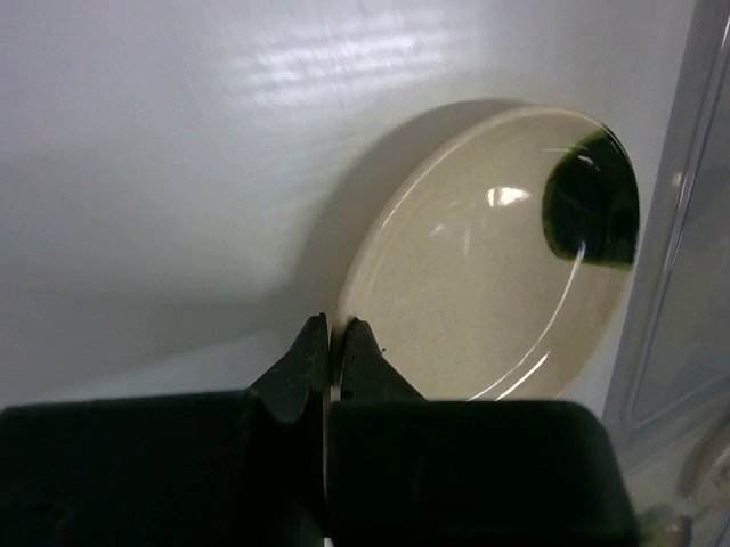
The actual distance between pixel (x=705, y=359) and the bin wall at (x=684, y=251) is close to 13.1 centimetres.
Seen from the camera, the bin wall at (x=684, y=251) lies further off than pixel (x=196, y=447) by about 21.9 centimetres.
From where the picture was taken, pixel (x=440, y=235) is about 16.1 centimetres away.
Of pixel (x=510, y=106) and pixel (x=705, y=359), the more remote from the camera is pixel (x=705, y=359).
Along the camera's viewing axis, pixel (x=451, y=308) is 17.7 centimetres out.
